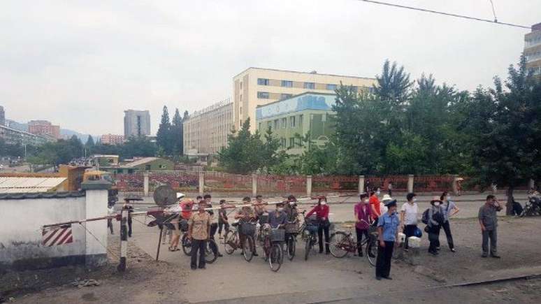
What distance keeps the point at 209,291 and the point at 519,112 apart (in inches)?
590

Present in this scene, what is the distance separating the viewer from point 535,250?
11414 millimetres

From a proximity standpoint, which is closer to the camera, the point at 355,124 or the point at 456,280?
the point at 456,280

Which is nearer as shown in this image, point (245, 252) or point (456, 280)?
point (456, 280)

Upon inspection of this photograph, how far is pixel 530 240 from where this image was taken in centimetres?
1273

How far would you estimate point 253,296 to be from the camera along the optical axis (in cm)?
754

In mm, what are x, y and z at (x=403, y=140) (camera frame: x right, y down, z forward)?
(9746, -870, 29344)

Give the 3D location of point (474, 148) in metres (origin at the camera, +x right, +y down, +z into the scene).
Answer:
(9.10, -0.16, 17.91)

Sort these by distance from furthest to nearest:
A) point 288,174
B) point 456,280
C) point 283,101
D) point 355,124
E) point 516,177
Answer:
point 283,101 > point 288,174 > point 355,124 > point 516,177 > point 456,280

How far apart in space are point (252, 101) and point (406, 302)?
218ft

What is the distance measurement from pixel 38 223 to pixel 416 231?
9274 millimetres

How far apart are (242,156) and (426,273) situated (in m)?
31.9

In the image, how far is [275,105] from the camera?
54.7 meters

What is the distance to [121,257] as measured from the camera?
892cm

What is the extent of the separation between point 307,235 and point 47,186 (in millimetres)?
11304

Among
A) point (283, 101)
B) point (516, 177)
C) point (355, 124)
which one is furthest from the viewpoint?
point (283, 101)

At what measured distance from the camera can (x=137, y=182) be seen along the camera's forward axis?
92.8 ft

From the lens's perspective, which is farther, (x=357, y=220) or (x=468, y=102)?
(x=468, y=102)

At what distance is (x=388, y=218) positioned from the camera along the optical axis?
870 cm

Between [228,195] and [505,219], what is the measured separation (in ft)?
57.8

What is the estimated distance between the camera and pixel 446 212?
36.3 feet

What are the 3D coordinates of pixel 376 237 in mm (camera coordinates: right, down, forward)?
(2652, 2135, 10039)

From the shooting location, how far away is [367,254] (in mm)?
10148
